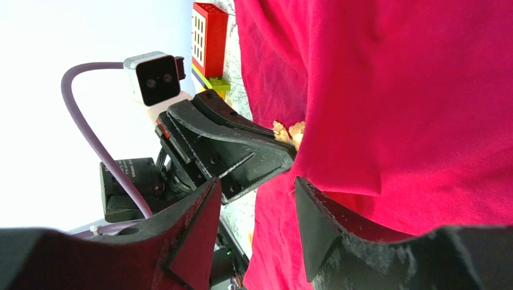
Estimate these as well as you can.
1. With the red toy block located at <209, 16> held fixed, is a leftward move what the gripper needs to line up with it?
Yes
2. In the camera view, which way is the cloth located at <389, 70> from the red toy block located at <209, 16>: left or right?
Right
3. So to get the cloth located at <389, 70> to the red toy block located at <209, 16>, are we moving it closer to the camera or farther from the camera?
Farther
4. Which direction on screen, down or up, brings the red toy block located at <209, 16> to the cloth located at <389, 70>?
Down
